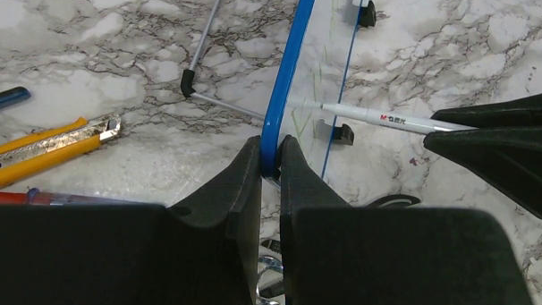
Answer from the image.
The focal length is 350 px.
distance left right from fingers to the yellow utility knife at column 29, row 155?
It's 0.203 m to the left.
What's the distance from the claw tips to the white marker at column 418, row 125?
Around 0.103 m to the white marker at column 418, row 125.
